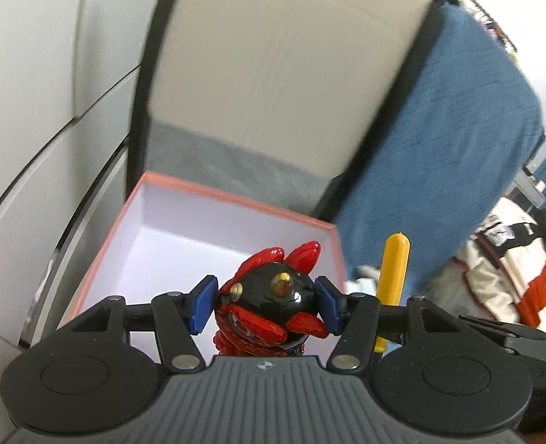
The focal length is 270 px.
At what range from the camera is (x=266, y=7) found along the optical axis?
250 millimetres

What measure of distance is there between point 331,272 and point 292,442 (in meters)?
0.367

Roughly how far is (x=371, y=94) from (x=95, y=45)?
17.74 inches

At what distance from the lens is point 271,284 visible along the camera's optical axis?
0.401ft

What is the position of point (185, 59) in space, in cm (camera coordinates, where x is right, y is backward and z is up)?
(-11.2, -29.4, 21.0)

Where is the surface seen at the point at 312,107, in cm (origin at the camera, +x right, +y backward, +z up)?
(5.2, -33.2, 14.9)

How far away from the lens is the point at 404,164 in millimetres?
382

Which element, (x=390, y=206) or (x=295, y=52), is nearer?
(x=295, y=52)

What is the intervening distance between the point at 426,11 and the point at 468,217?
0.414 metres

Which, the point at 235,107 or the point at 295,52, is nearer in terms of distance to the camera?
the point at 295,52

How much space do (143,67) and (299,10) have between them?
21.5 centimetres

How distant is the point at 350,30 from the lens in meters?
0.261

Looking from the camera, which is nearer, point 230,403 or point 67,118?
point 230,403

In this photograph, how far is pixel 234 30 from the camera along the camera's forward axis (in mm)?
270

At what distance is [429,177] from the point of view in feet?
1.320

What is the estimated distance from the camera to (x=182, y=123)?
1.161 ft

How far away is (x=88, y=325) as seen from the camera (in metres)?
0.072
